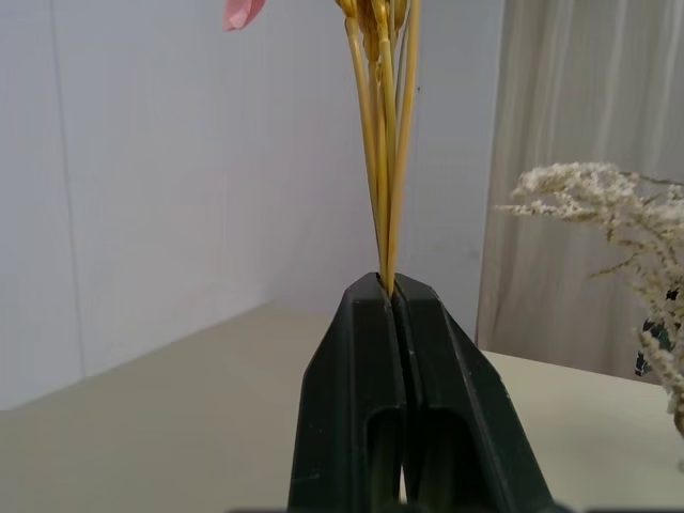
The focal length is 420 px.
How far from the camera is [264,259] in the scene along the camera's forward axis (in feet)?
2.765

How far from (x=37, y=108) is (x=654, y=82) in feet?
4.322

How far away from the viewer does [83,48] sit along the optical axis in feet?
1.604

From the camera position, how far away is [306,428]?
6.0 centimetres

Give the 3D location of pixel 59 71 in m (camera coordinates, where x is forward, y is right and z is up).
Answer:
(0.469, -0.319, 0.212)

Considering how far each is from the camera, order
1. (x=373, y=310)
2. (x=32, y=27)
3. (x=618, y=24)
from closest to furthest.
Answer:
(x=373, y=310)
(x=32, y=27)
(x=618, y=24)

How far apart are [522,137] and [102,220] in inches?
44.85

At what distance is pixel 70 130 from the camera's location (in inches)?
19.19

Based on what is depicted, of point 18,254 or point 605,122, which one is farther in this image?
point 605,122

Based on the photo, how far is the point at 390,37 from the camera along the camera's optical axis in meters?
0.085

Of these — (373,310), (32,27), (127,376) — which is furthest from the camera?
(127,376)

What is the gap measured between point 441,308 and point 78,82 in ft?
1.870

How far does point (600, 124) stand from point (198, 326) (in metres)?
1.146

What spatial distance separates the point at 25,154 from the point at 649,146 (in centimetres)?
133.3

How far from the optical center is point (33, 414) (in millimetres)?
488

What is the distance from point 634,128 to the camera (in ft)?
3.619

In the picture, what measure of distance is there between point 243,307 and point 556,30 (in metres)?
1.119

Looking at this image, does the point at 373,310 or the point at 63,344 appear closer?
the point at 373,310

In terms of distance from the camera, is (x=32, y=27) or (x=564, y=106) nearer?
(x=32, y=27)

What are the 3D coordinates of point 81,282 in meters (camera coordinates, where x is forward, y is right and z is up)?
(0.521, -0.324, -0.030)

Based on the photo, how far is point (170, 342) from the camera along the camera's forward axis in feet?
2.181

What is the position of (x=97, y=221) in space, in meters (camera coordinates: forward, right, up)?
(0.531, -0.310, 0.047)

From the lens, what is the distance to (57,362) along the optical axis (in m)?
0.505
